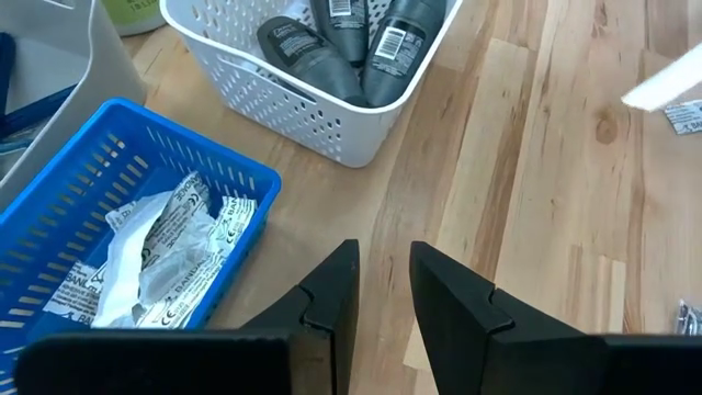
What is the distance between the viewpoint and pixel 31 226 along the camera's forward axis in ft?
0.60

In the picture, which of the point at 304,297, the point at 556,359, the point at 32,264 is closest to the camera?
the point at 556,359

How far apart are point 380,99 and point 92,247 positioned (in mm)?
212

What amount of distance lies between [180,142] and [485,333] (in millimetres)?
196

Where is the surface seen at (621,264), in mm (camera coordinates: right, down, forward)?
(188, 45, 246)

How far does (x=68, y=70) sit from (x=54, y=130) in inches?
4.09

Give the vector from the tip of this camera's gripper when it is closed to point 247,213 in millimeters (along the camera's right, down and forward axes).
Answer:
(-71, -11, 94)

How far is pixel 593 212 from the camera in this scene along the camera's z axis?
25.9 centimetres

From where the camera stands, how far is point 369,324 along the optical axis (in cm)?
22.1

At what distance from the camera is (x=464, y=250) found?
243 millimetres

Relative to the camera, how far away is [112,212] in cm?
22.2

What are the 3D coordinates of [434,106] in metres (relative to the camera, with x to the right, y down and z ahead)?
(0.065, -0.074, 0.283)

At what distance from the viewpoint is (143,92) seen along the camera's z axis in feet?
0.85

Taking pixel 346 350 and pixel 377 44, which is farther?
pixel 377 44

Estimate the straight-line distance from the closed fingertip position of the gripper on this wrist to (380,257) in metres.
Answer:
0.13

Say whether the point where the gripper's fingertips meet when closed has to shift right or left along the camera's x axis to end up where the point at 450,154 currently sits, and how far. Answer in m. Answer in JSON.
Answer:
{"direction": "right", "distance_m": 0.063}

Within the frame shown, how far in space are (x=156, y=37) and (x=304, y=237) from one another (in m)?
0.21

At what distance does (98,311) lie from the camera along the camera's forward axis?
0.19 meters

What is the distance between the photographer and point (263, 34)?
26.4 cm

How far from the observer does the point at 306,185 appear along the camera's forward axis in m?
0.25

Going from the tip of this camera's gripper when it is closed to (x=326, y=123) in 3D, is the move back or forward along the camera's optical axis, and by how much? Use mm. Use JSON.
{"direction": "forward", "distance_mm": 93}

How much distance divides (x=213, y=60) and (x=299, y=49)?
0.06 metres

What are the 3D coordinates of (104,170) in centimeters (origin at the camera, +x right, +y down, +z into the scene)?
(-14.8, -1.8, 21.0)

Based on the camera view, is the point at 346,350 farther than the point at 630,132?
No

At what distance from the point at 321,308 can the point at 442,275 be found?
30 millimetres

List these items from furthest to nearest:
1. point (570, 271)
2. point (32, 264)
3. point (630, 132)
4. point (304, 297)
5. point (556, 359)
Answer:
point (630, 132), point (570, 271), point (32, 264), point (304, 297), point (556, 359)

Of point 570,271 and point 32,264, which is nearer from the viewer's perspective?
point 32,264
